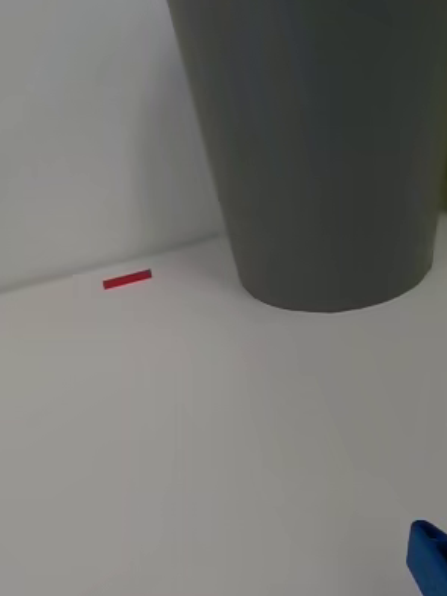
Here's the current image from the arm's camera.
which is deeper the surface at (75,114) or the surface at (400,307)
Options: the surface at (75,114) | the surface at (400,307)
the surface at (75,114)
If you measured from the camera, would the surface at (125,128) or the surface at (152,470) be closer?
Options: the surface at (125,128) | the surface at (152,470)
the surface at (152,470)
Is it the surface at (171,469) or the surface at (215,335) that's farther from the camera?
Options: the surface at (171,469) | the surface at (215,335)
the surface at (215,335)
